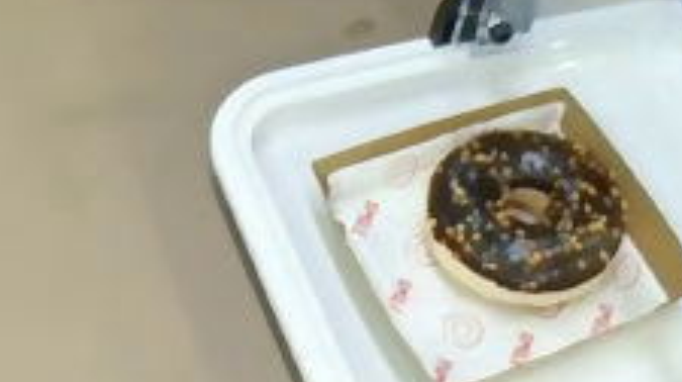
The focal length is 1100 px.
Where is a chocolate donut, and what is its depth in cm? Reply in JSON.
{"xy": [528, 210], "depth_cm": 50.6}
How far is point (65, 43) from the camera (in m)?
0.54
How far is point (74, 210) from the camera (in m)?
0.49
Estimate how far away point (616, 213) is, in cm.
51.4
